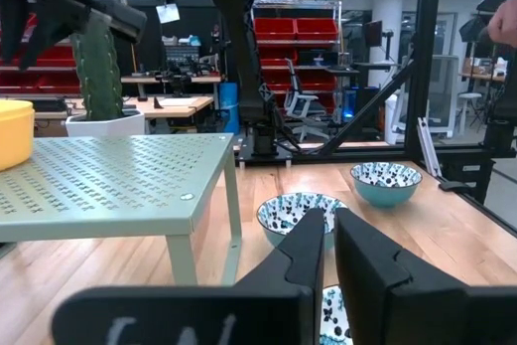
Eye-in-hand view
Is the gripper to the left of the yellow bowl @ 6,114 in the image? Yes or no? no
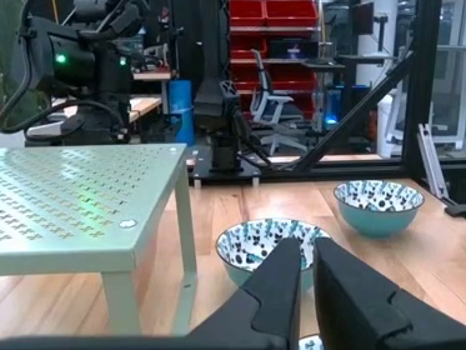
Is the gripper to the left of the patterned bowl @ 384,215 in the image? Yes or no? yes
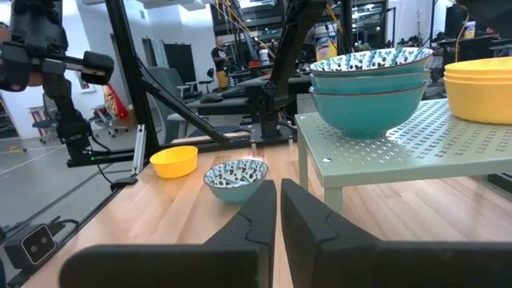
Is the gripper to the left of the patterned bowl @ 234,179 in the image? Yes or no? no
